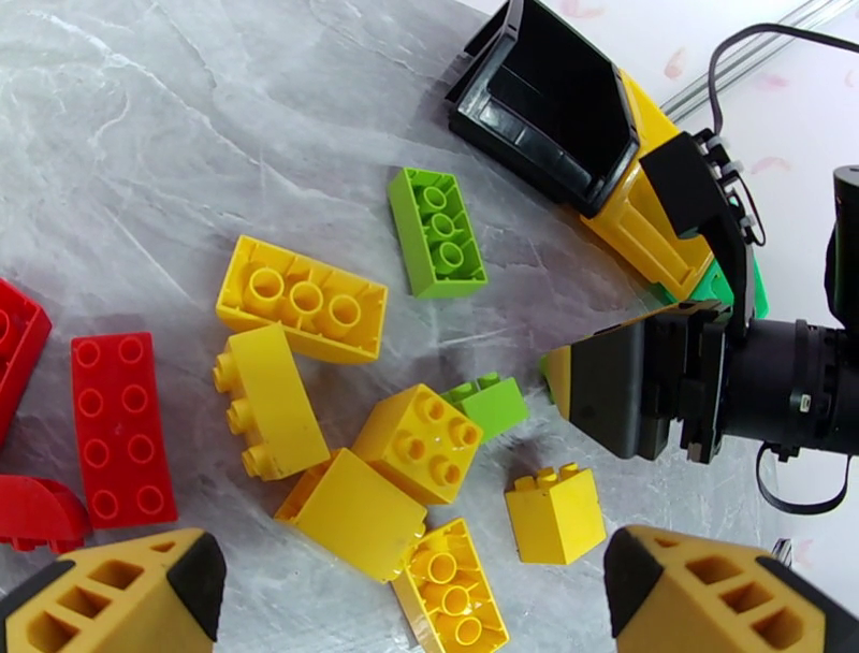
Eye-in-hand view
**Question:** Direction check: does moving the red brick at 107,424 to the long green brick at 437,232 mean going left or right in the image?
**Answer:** right

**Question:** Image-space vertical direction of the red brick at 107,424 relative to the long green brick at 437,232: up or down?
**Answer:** down

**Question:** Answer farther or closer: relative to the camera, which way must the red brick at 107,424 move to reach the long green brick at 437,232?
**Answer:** farther

